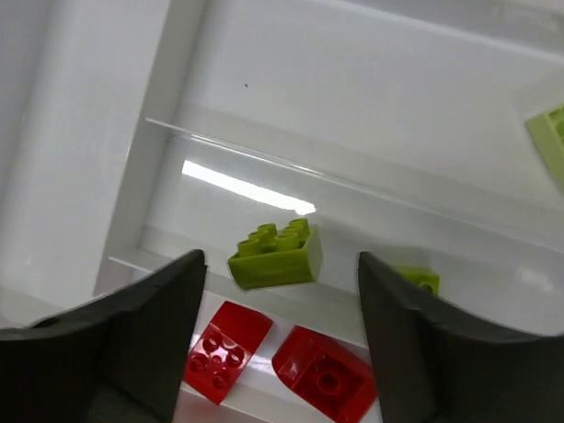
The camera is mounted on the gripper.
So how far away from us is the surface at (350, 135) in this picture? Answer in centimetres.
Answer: Depth: 21 centimetres.
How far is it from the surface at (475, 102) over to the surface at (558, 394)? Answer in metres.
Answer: I'd say 0.19 metres.
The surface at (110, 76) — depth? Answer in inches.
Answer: The depth is 9 inches.
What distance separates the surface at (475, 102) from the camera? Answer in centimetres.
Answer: Close to 20 centimetres.
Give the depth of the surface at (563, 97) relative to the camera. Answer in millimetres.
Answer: Around 193 millimetres.
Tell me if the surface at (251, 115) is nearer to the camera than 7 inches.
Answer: no
